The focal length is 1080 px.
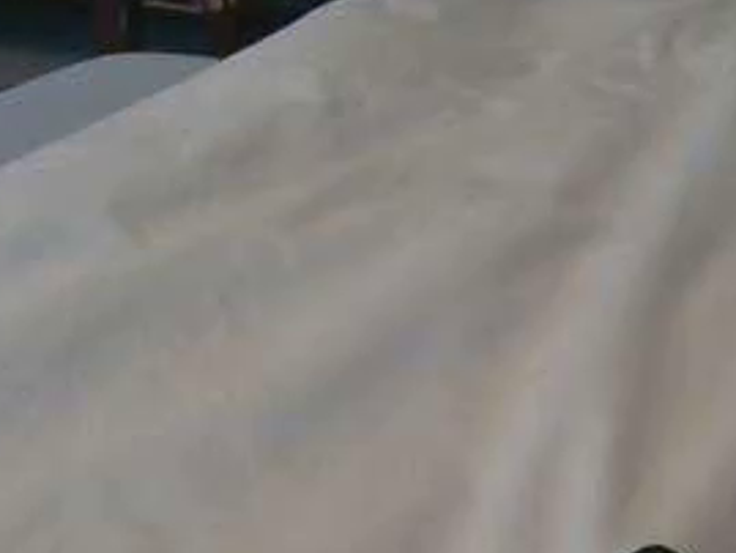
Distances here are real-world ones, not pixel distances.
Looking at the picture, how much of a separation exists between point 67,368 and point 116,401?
22mm

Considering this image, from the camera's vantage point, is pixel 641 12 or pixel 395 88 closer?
pixel 395 88

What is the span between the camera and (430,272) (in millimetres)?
423

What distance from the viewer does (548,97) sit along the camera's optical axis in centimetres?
68.2

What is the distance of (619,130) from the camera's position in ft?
2.008

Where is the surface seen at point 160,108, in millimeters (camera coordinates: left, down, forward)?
(99, -81, 575)

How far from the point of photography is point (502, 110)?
63.4 centimetres

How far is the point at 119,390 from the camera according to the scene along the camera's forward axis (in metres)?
0.338

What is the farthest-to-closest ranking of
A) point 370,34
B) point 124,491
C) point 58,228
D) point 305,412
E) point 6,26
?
point 6,26
point 370,34
point 58,228
point 305,412
point 124,491

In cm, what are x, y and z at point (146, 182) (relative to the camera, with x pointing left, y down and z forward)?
(8.8, -3.7, 47.3)

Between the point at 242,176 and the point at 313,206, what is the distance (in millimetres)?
40

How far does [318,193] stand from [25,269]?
0.446 ft

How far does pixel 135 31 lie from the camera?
1493 millimetres

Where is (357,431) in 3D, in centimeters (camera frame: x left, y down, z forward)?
(0.3, 4.7, 32.7)

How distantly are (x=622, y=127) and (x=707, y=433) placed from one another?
12.86 inches

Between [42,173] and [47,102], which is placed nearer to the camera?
[42,173]

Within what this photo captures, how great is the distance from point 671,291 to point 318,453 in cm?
17.0

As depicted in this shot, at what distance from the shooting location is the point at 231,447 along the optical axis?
317mm

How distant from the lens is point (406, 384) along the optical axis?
13.84 inches

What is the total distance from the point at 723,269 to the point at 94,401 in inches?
9.89

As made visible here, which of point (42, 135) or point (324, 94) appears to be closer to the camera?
point (324, 94)

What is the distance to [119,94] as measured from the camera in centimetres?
126.6

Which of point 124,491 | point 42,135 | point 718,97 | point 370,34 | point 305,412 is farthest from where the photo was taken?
point 42,135
